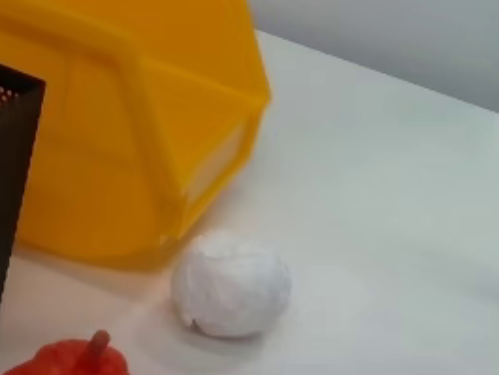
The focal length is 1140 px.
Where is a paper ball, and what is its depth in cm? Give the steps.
Pixel: (232, 285)
Endpoints: (174, 267), (283, 308)
Apparent size = sqrt((283 - 174)^2 + (308 - 267)^2) = 116 px
Physical size: about 5.1 cm
Distance = focal length * physical size / apparent size = 1140 * 5.1 / 116 = 50.1 cm
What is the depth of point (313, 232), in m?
0.623
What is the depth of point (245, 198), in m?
0.637
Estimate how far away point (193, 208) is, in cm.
53.2
